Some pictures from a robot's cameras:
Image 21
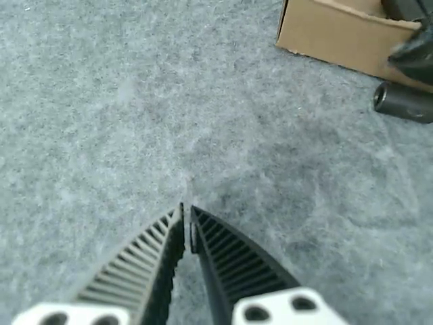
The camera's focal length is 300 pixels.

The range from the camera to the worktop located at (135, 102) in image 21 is 18.2 cm.
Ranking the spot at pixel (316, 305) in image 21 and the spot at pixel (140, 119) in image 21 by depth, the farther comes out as the spot at pixel (140, 119) in image 21.
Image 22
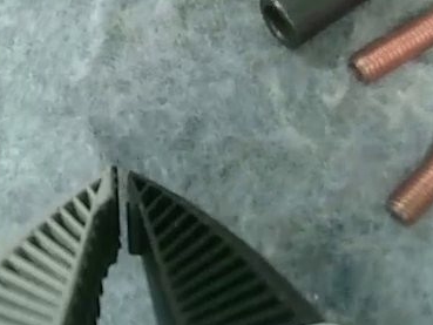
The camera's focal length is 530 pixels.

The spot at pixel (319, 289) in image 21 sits 14.0 cm from the camera.
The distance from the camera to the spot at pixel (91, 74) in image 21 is 19.1 cm.
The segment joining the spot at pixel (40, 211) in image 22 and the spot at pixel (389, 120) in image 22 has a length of 10.3 cm.
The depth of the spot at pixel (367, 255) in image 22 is 15.2 cm.
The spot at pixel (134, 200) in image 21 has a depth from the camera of 16.1 cm.
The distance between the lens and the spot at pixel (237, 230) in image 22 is 15.1 cm.
